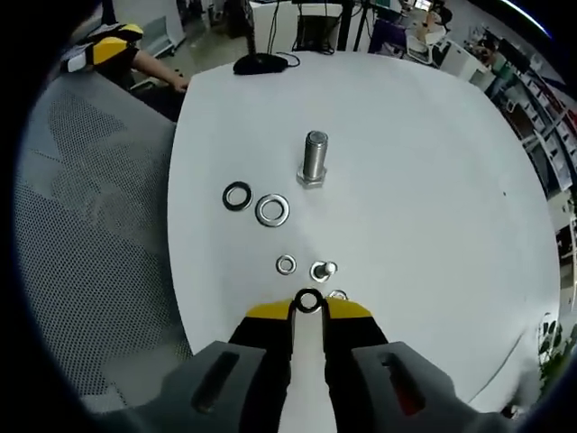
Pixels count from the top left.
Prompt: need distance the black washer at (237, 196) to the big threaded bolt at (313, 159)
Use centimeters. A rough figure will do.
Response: 10 cm

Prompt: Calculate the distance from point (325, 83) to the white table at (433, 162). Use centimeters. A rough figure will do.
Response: 24 cm

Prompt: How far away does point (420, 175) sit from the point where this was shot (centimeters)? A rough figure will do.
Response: 23 cm

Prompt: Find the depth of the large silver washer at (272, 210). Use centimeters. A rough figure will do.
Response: 20 cm

